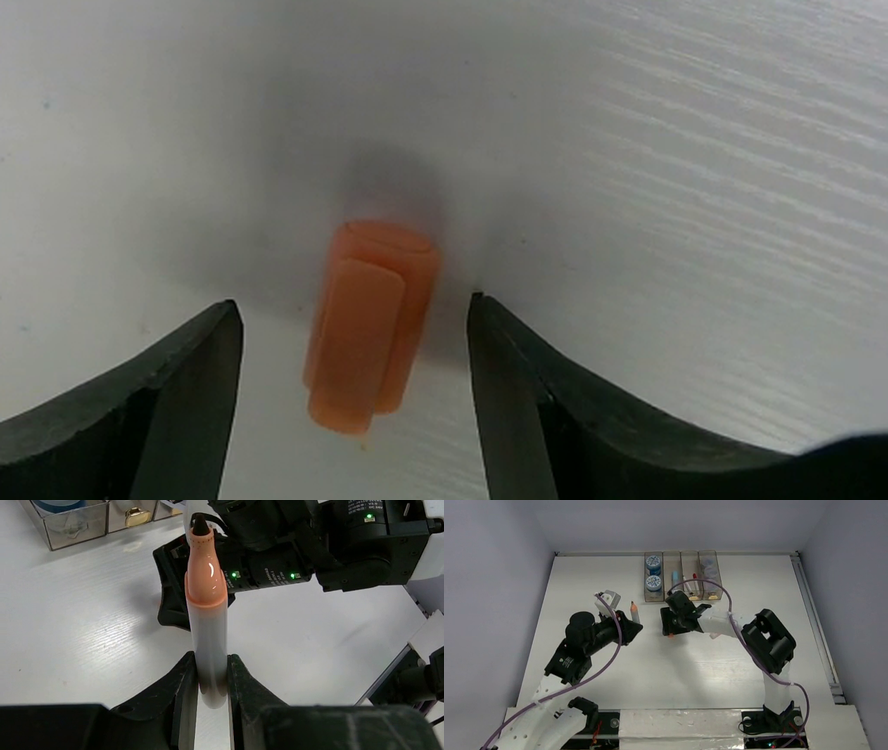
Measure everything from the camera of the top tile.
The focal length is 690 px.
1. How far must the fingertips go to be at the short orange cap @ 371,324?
1.0 cm.
